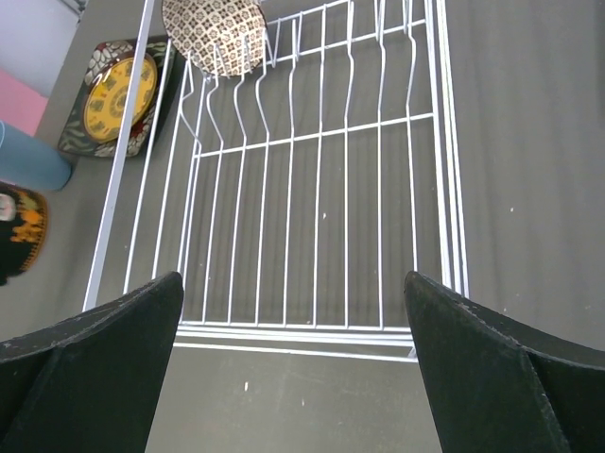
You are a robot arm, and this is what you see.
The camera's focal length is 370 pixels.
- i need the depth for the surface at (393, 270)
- 335 mm.
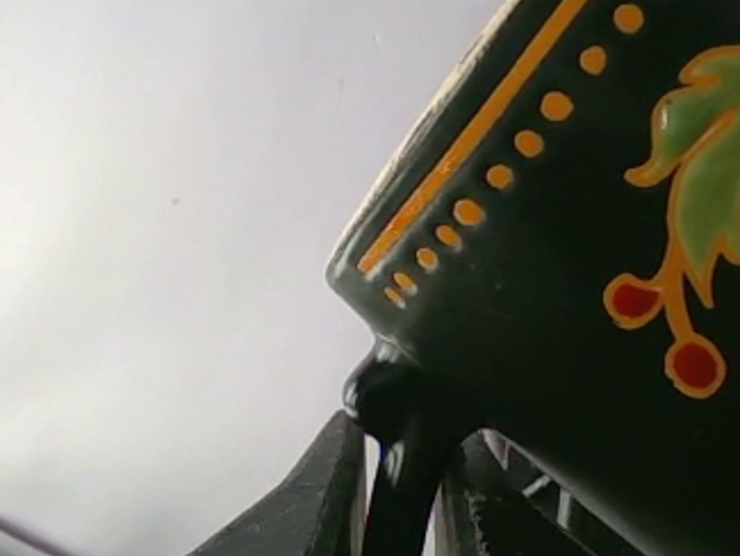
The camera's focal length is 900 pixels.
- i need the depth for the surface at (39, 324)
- 884 mm.
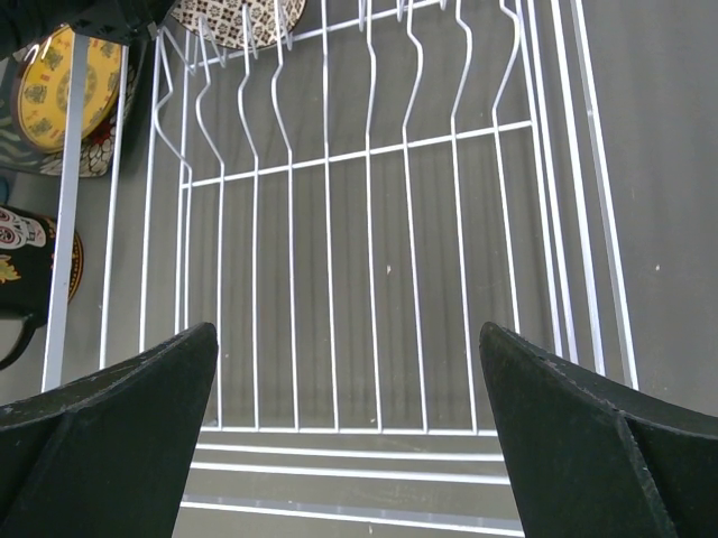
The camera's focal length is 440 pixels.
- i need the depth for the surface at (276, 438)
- 327 mm.
